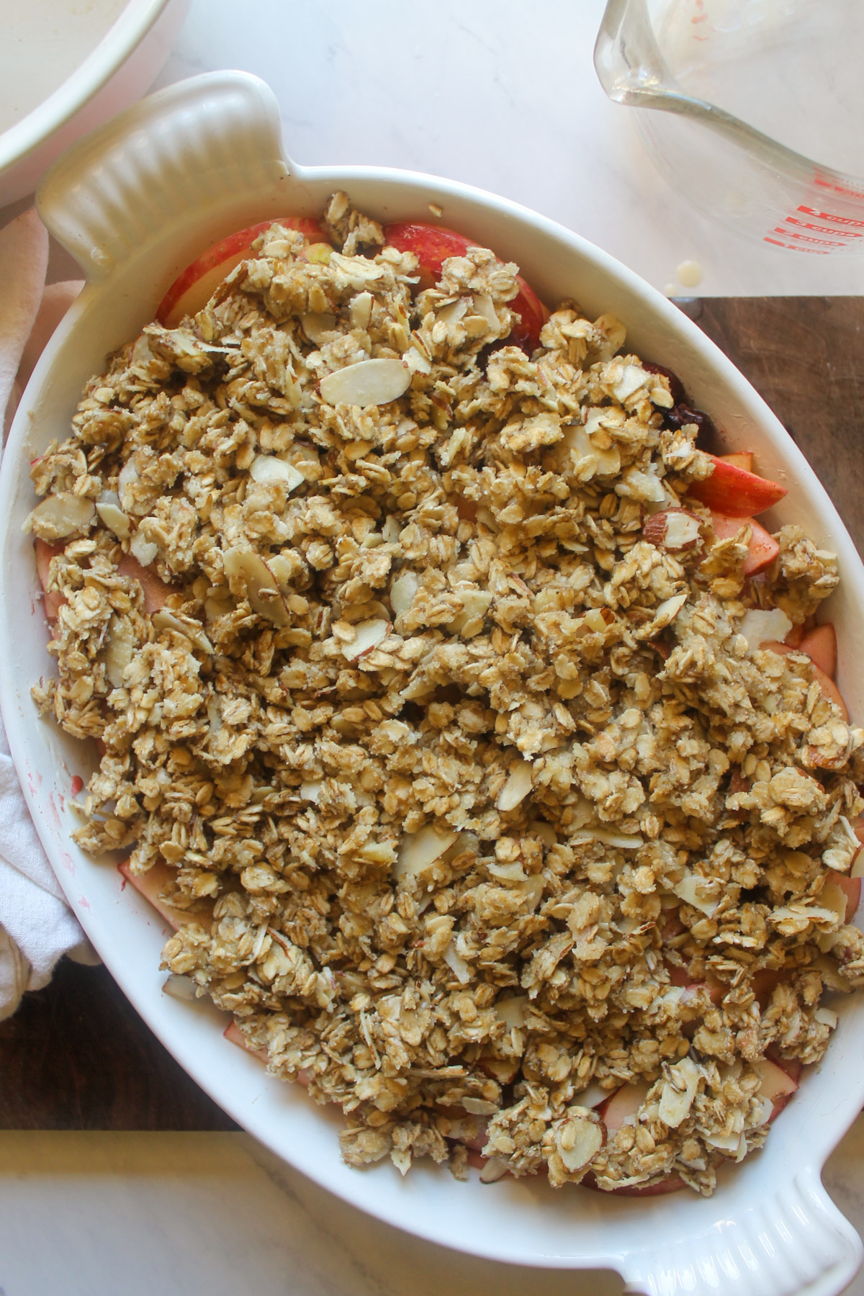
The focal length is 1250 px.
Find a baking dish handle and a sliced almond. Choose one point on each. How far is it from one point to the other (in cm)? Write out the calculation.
Baking dish handle: at (163, 168), depth ≈ 33.0 cm
Sliced almond: at (367, 384), depth ≈ 33.1 cm
Difference in the image plane ≈ 7.9 cm
Depth difference = 33.1 − 33.0 = 0.1 cm
Total distance = √(difference in the image plane² + depth difference²) = √(7.9² + 0.1²) = 7.9 cm
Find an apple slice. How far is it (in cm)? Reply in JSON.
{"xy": [220, 267], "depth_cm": 35.2}
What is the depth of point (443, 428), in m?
0.339
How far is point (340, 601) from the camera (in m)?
0.329
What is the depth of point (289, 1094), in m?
0.348
